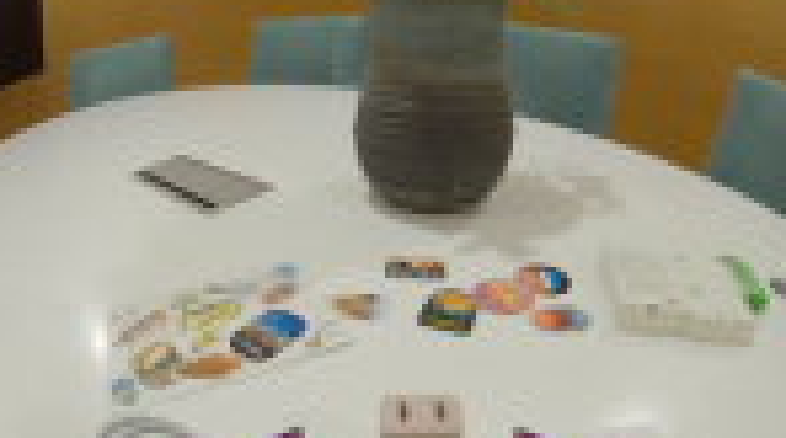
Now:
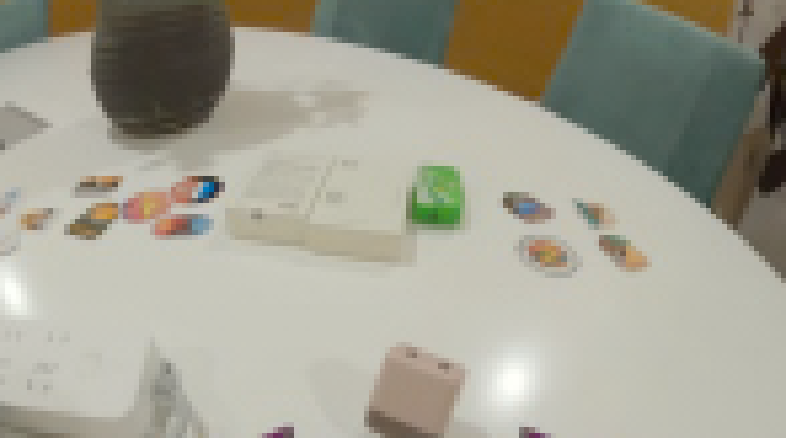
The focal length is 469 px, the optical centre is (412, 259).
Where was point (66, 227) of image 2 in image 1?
[415, 317]
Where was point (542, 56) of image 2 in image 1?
[659, 123]
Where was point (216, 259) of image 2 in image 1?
[619, 352]
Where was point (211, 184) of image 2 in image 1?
[554, 274]
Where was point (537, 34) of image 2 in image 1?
[653, 102]
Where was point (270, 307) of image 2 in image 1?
[691, 392]
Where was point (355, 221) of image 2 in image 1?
[723, 313]
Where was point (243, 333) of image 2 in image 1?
[687, 418]
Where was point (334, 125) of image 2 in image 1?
[609, 213]
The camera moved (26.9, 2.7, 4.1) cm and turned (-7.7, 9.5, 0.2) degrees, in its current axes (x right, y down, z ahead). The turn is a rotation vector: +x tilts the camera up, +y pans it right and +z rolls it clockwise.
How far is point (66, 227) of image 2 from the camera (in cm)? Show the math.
Match in image 1: (415, 317)
Lens distortion: too large to triangulate
Depth ≈ 36.0 cm
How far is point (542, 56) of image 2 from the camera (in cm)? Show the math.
Match in image 1: (659, 123)
Lens distortion: too large to triangulate
Depth ≈ 220.6 cm
